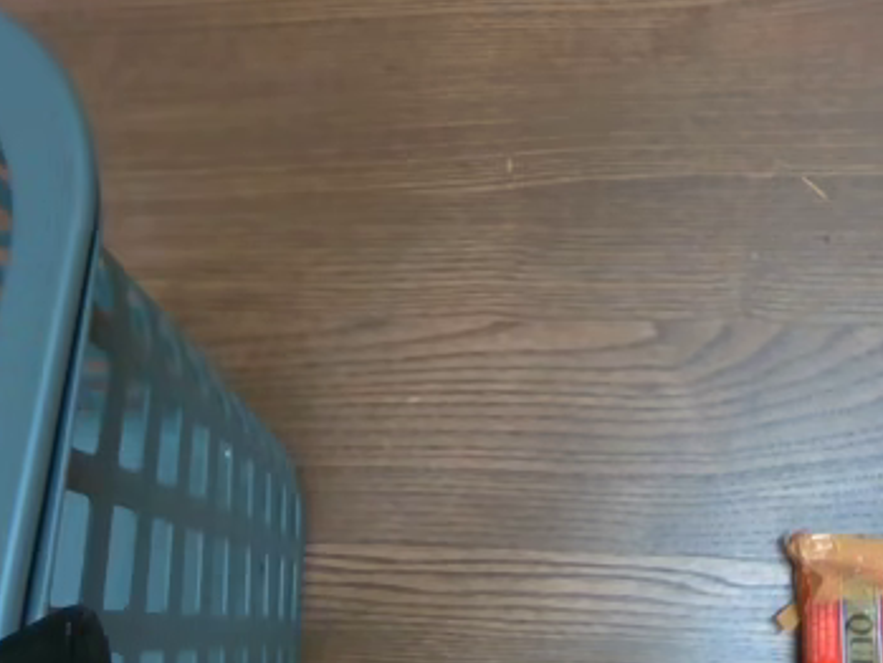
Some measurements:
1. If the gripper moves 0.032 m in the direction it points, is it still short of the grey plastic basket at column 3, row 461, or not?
Yes.
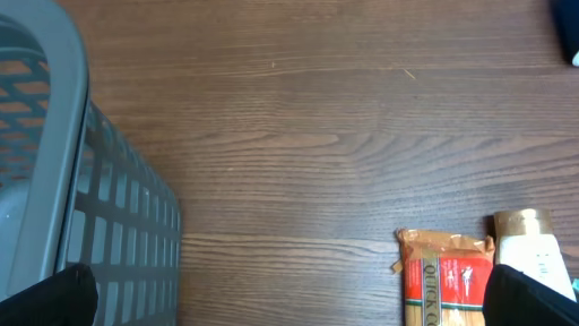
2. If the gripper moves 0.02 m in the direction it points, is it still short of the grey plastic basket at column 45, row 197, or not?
Yes.
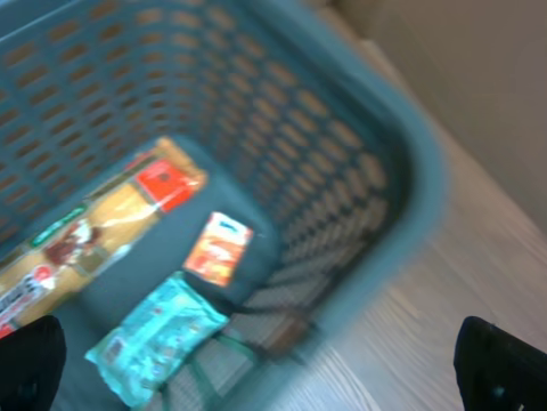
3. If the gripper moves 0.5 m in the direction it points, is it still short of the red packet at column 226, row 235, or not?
No.
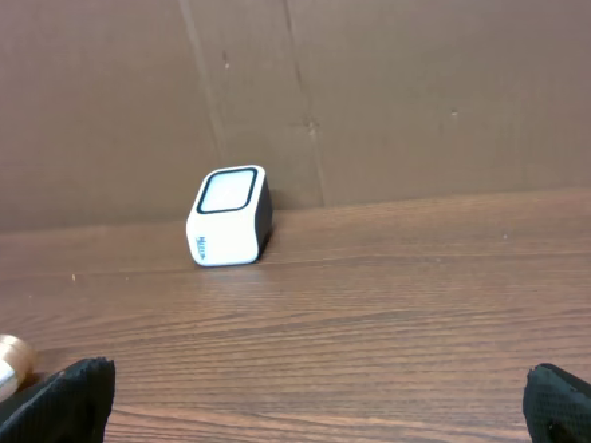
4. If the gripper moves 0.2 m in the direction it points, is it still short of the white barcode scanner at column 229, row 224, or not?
Yes.
